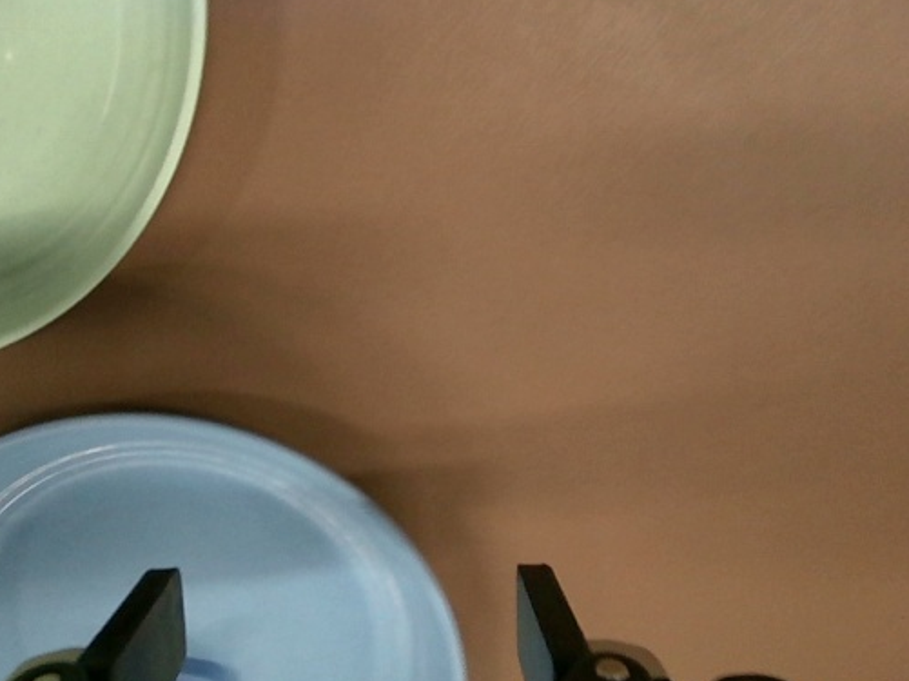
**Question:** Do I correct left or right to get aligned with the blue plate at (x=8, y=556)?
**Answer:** Left

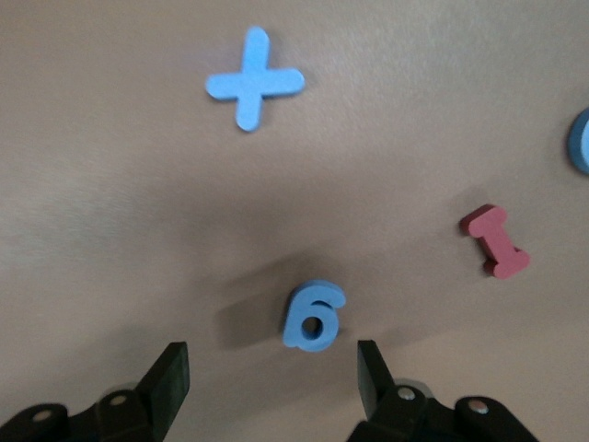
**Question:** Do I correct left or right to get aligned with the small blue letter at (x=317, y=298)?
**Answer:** Right

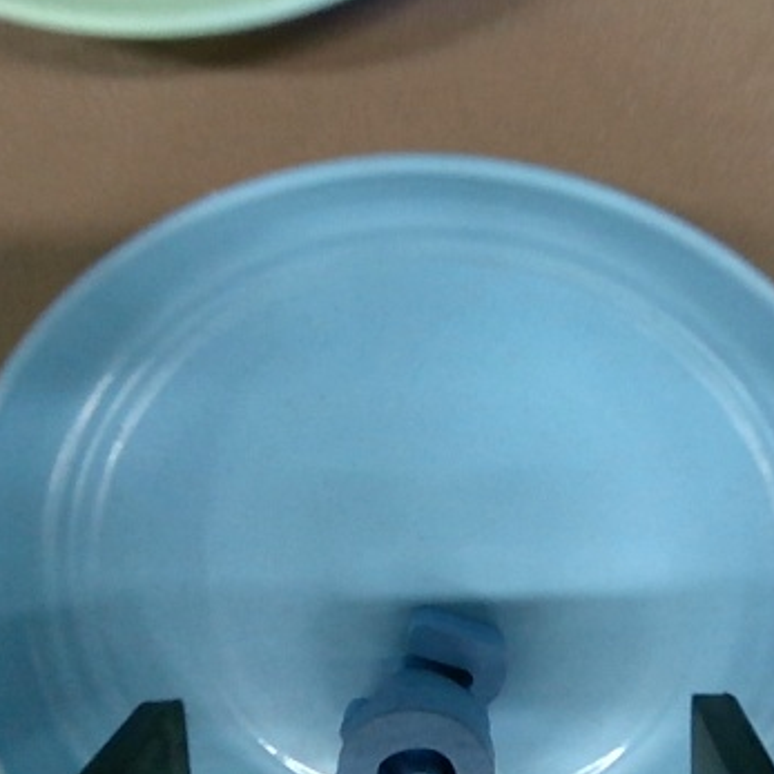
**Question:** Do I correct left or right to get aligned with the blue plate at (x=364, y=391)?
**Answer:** Left

